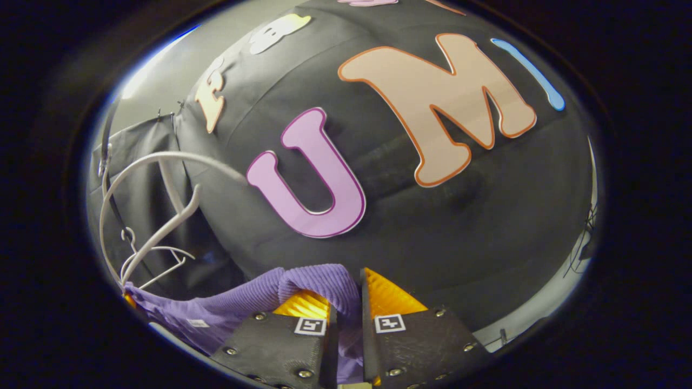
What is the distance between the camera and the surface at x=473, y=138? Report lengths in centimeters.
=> 23.8cm
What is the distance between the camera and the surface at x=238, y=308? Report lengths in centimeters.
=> 9.4cm
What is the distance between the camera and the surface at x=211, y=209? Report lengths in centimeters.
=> 49.6cm
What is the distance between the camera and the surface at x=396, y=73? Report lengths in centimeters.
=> 21.2cm
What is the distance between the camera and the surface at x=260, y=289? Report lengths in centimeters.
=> 10.3cm
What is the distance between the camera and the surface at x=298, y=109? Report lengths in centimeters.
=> 31.2cm
